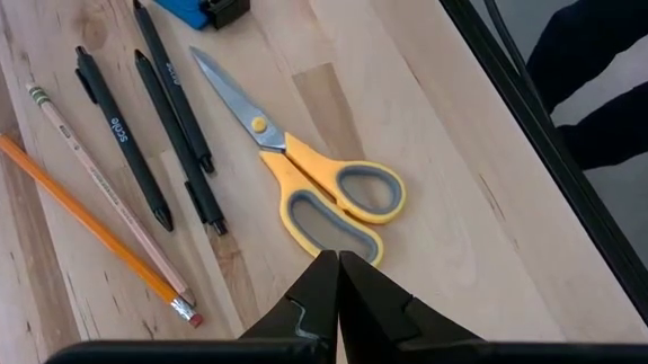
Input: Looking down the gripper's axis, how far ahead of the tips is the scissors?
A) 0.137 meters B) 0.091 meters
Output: A
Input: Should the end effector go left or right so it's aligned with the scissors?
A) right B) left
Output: B
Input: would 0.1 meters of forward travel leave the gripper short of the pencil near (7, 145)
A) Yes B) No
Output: A
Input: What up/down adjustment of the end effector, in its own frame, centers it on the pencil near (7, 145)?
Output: Up 0.012 meters.
